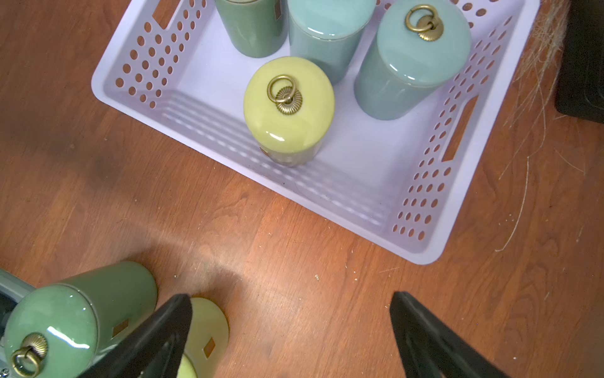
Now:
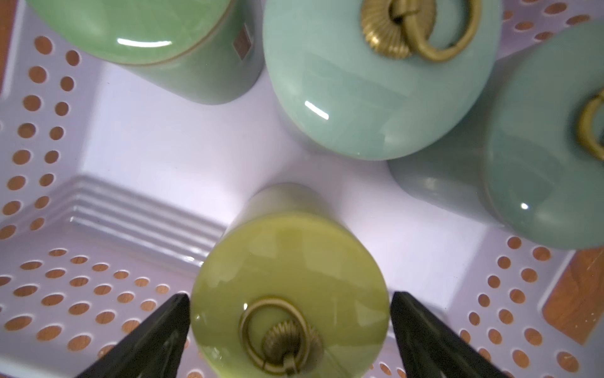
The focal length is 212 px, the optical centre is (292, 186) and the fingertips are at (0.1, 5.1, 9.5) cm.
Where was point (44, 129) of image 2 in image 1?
[172, 53]
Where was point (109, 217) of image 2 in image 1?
[184, 115]
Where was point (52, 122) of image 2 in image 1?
[176, 51]
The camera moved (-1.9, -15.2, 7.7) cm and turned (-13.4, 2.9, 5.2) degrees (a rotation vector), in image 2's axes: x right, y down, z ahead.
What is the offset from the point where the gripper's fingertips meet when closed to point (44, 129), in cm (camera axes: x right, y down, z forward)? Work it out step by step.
Match in image 1: (172, 53)
Lens distortion: small, but non-square pixels can throw off triangulation
Estimated depth ≈ 12.5 cm
Right of the camera ≈ -14.7 cm
Down from the camera ≈ -3.1 cm
From the fingertips = (right, down, depth) − fingertips = (-14.7, -3.1, 12.5) − (0.1, 5.1, 9.5) = (-14.8, -8.2, 3.0) cm
Is that point where the fingertips would close? no
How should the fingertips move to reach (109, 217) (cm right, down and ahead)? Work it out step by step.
Match in image 1: (184, 115)
Lens distortion: small, but non-square pixels can throw off triangulation
Estimated depth ≈ 16.1 cm
Right of the camera ≈ -13.9 cm
Down from the camera ≈ 2.2 cm
From the fingertips = (right, down, depth) − fingertips = (-13.9, 2.2, 16.1) − (0.1, 5.1, 9.5) = (-14.0, -2.9, 6.6) cm
Is that point where the fingertips would close? no
